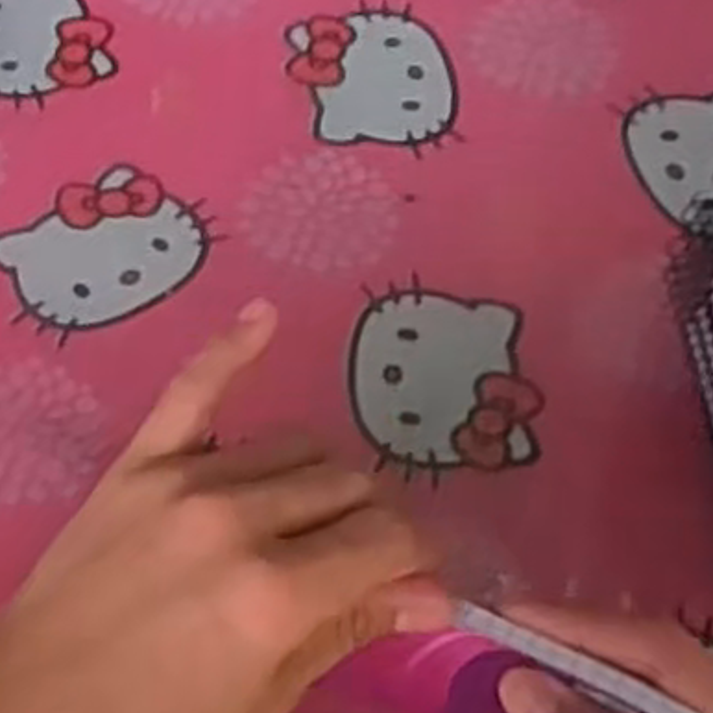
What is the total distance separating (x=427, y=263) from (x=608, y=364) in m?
0.085

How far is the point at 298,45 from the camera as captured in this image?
64.0cm

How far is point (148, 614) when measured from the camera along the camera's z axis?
346mm

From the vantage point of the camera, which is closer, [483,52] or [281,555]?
[281,555]

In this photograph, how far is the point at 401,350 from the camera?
561 mm

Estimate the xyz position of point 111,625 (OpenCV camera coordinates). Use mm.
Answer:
(-63, 69, 348)

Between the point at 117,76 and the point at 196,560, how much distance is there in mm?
339

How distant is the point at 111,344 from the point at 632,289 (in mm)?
217

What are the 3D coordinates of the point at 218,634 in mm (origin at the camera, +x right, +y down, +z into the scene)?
(-35, 70, 341)

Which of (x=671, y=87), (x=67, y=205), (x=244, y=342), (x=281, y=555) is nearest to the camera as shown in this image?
(x=281, y=555)

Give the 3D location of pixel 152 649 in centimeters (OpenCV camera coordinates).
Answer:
(-5.2, 7.4, 34.3)

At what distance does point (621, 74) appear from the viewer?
0.646 meters

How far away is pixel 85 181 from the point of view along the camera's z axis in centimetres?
59.1

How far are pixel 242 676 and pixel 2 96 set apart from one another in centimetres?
35.9

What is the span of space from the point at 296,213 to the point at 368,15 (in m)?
0.122

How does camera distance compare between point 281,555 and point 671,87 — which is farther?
point 671,87

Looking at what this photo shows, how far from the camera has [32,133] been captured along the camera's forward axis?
603 mm

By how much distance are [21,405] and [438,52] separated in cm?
26.0

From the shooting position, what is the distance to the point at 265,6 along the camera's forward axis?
2.137 ft

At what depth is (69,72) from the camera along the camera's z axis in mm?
621

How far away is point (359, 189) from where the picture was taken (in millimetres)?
599

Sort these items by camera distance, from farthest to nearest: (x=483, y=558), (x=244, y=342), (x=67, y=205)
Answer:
1. (x=67, y=205)
2. (x=483, y=558)
3. (x=244, y=342)

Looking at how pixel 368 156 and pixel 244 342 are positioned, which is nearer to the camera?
pixel 244 342
